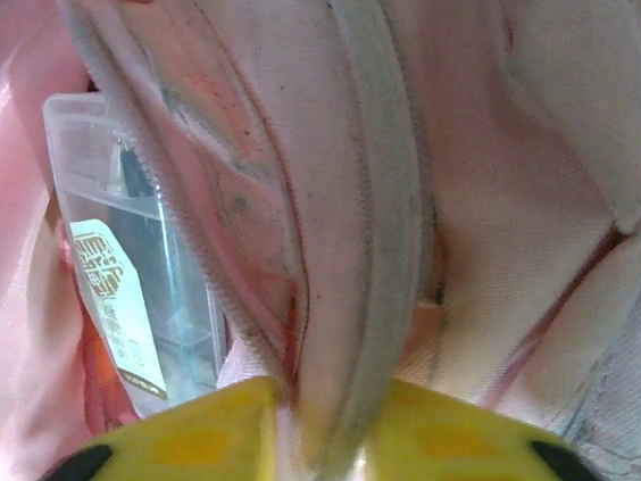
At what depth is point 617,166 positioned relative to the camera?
0.095 metres

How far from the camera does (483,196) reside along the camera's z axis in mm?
102

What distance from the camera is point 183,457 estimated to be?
0.203ft

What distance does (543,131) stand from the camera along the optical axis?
0.324 ft

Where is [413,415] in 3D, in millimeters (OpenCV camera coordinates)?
(15, 28, 72)

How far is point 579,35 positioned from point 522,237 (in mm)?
42

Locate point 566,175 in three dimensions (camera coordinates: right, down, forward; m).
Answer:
(0.054, -0.014, 0.099)

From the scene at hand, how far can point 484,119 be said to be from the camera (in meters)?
0.099

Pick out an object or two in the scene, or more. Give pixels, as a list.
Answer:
- white label (115,307)
- clear plastic box (138,284)

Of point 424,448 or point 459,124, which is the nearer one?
point 424,448

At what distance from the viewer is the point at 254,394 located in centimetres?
8.0

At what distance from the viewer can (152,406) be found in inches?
5.99

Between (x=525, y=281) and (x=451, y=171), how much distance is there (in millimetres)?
30

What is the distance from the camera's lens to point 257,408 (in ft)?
0.250

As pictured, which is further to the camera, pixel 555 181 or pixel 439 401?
pixel 555 181

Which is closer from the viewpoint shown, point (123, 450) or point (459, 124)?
point (123, 450)

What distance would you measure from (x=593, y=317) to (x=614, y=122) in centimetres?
4.4

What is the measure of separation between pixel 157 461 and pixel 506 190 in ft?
0.282
